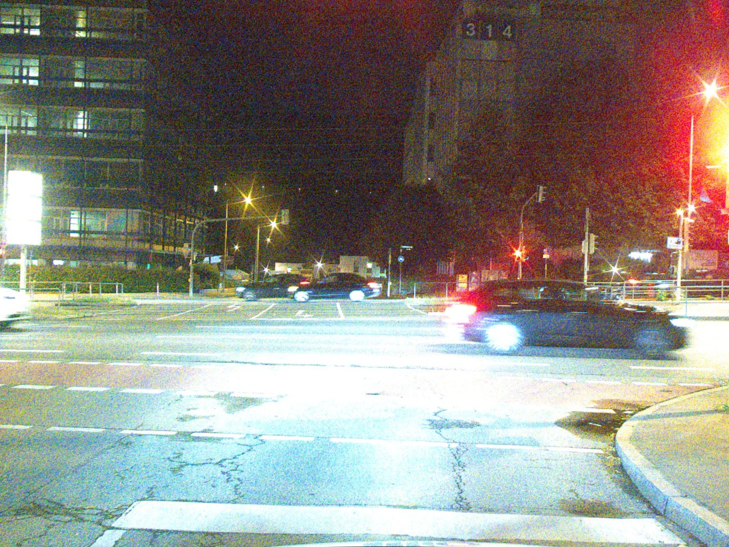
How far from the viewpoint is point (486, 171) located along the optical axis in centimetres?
6326

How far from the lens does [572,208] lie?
52845 millimetres

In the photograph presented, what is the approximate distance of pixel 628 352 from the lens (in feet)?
47.2

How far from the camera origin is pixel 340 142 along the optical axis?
31.2m

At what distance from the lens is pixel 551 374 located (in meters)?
12.0

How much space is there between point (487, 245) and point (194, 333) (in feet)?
121

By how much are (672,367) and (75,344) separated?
11791 millimetres

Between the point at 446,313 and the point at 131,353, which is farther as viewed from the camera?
the point at 446,313

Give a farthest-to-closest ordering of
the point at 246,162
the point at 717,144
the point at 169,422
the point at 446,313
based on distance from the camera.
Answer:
the point at 717,144, the point at 246,162, the point at 446,313, the point at 169,422

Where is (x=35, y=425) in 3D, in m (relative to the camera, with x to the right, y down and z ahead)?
(-3.21, 1.41, 7.28)

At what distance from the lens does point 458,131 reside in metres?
63.2

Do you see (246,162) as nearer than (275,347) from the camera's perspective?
No

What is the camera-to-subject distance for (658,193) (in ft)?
164

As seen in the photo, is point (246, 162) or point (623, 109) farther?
point (623, 109)

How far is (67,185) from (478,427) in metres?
58.2

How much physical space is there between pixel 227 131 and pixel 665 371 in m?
19.8

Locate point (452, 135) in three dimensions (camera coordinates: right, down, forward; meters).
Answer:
(7.82, -11.61, 64.85)

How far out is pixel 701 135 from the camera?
4897cm

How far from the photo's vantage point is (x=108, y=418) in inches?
304

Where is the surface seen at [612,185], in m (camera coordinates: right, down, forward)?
(17.56, -5.96, 51.72)

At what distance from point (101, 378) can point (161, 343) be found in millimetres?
5400

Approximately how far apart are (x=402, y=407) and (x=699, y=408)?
359 cm

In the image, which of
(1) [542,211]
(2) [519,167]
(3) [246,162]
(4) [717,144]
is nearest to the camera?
(3) [246,162]
